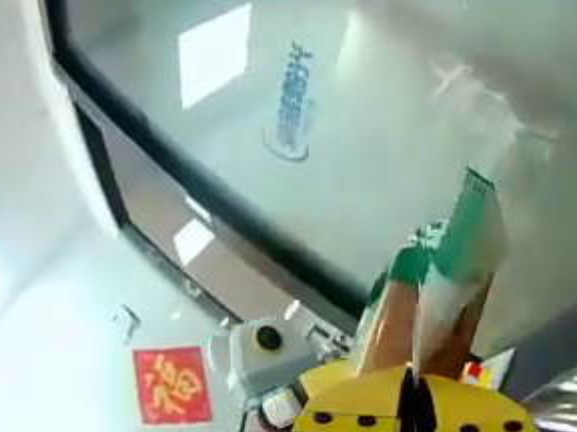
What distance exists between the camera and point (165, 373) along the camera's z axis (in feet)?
5.54

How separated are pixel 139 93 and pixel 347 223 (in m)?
0.65

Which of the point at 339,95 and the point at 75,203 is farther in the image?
the point at 75,203

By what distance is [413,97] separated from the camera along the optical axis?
482 mm

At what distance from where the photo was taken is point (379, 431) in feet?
0.26

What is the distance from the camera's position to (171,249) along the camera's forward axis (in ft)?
6.18

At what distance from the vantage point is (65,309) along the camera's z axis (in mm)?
1826

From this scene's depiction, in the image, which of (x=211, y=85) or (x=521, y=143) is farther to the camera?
(x=211, y=85)

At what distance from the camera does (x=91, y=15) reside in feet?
3.19

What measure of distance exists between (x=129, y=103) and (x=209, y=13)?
0.56 meters

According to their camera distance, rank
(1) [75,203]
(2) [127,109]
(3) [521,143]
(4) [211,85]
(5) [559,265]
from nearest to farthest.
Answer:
(3) [521,143] → (5) [559,265] → (4) [211,85] → (2) [127,109] → (1) [75,203]

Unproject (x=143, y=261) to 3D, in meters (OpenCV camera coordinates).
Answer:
(-0.711, 0.223, 1.956)

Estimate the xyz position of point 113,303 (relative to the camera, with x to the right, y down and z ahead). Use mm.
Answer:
(-843, 411, 1846)

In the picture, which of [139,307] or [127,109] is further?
[139,307]

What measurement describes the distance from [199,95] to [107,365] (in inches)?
56.00

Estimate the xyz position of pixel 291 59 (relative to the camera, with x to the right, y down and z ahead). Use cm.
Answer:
(-0.3, -22.2, 57.8)

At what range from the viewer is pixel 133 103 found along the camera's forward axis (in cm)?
108.1

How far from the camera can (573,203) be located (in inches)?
16.53

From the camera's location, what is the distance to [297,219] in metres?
0.86

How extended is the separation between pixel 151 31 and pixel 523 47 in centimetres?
73.0

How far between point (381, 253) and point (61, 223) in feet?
6.04

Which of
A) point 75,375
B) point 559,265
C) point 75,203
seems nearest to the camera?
point 559,265

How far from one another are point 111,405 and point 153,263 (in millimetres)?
697
